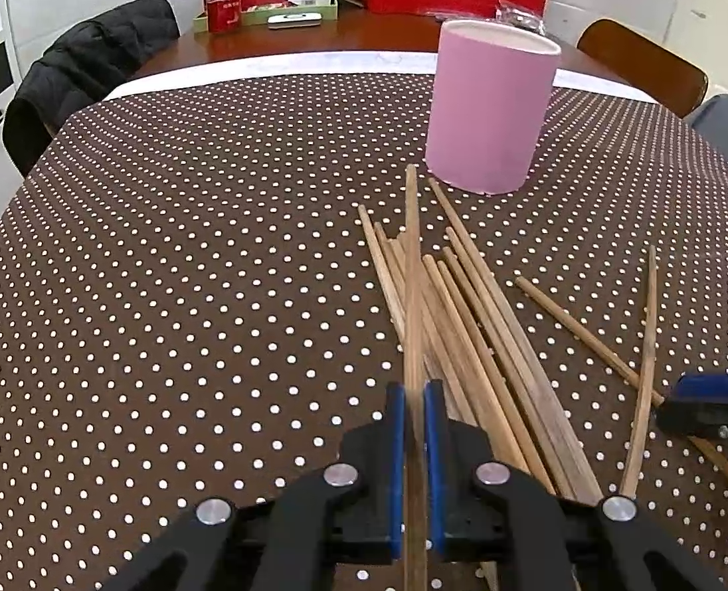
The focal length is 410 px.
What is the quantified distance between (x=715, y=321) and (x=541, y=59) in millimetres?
206

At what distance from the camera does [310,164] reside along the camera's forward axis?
28.5 cm

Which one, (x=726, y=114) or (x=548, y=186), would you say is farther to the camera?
(x=726, y=114)

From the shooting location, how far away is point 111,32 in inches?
19.28

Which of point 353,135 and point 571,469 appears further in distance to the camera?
point 353,135

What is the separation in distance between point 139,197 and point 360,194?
0.530 ft

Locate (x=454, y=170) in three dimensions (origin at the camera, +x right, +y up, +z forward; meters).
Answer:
(0.060, 0.086, 0.266)

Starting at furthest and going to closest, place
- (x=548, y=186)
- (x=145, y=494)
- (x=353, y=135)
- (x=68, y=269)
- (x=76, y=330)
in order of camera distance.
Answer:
(x=353, y=135), (x=548, y=186), (x=68, y=269), (x=76, y=330), (x=145, y=494)

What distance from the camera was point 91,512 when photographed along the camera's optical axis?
0.419 feet

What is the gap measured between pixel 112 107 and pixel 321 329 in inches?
15.21

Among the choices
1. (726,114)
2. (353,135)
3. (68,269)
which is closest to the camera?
(68,269)

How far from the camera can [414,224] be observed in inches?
8.79

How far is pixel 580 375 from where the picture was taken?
0.586 feet

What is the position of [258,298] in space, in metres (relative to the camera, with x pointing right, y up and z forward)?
(-0.054, -0.002, 0.205)

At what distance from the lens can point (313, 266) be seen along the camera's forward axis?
0.724ft

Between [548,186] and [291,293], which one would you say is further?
[548,186]

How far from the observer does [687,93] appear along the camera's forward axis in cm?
53.5

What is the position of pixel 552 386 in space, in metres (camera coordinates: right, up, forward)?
(0.088, -0.044, 0.175)

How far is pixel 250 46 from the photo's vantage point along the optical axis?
514 millimetres

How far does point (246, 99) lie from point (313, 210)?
0.676 feet

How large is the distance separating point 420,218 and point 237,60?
0.387 metres

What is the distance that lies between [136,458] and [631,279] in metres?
0.290

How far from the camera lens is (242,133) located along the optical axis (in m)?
0.318
